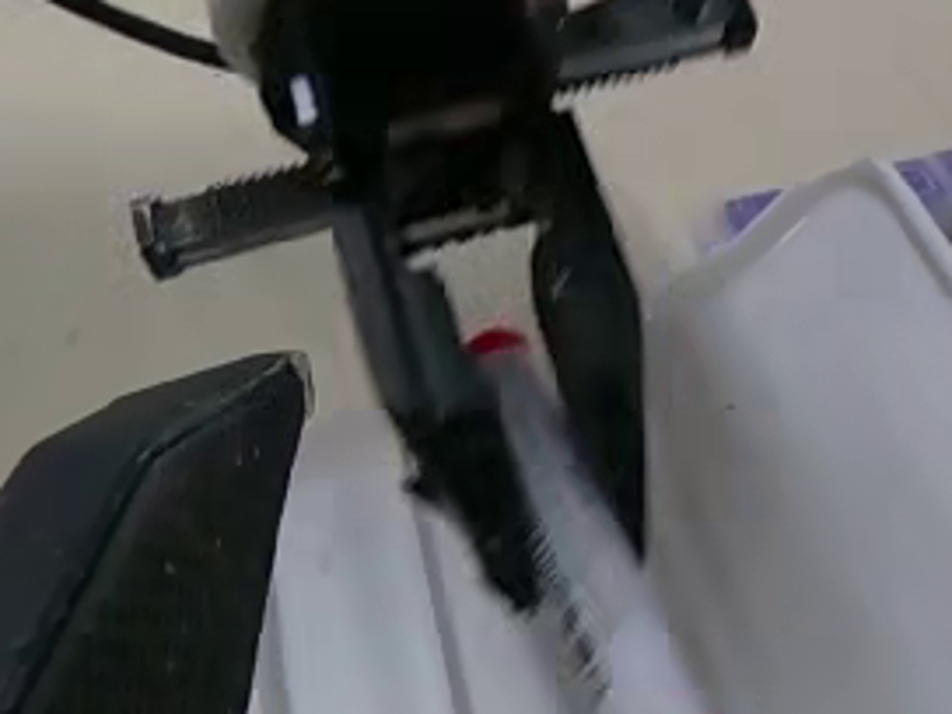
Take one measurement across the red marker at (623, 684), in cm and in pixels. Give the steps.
Real size ≈ 1.5 cm
Edge pixels: (587, 702), (678, 657)
Size in the image = √((678 - 587)² + (702 - 657)²) = 102 px
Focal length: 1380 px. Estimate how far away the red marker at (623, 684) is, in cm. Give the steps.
Depth = focal length · real size / size in the image = 1380 · 1.5 / 102 = 20.3 cm
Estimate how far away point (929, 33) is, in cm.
49.4
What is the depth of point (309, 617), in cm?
30.5
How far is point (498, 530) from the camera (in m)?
0.21
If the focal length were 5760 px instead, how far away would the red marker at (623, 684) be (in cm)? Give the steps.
Depth = focal length · real size / size in the image = 5760 · 1.5 / 102 = 84.7 cm
